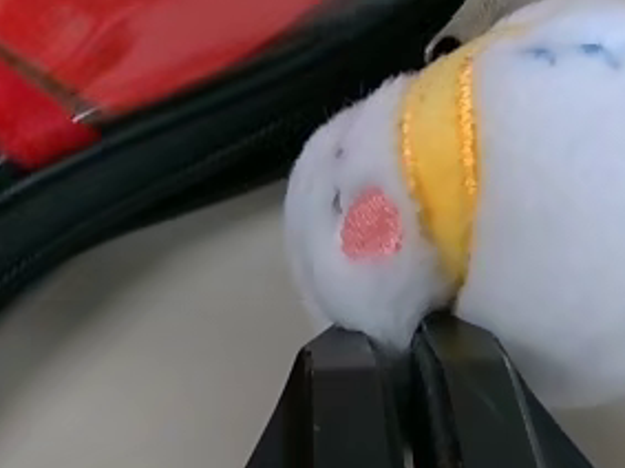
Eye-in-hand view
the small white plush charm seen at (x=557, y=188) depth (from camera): 3.4 in
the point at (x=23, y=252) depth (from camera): 5.5 in
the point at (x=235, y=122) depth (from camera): 5.4 in
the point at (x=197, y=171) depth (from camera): 5.6 in
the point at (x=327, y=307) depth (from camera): 3.7 in
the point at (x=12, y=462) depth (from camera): 5.9 in
